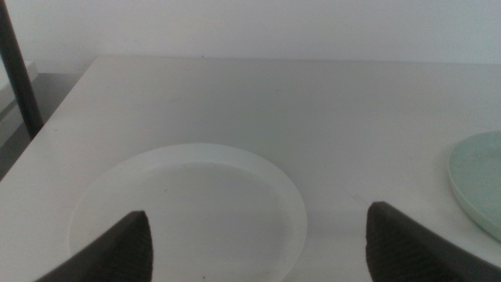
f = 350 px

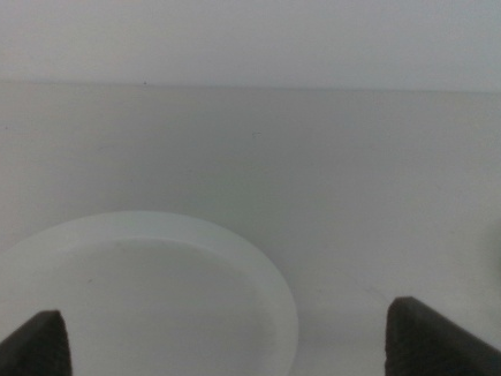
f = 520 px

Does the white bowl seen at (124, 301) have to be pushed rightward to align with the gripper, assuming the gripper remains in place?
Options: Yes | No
Yes
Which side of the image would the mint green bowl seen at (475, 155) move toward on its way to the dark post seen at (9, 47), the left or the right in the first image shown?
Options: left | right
left
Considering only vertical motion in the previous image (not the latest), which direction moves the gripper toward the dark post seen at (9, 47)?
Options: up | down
up
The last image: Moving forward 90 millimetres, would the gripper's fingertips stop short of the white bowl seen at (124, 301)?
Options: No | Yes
Yes
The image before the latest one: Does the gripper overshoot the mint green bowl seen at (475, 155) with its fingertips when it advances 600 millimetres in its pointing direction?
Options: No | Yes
Yes
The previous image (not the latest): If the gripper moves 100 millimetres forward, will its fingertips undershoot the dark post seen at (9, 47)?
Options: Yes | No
Yes
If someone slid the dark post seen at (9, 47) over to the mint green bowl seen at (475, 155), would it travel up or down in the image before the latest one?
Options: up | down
down
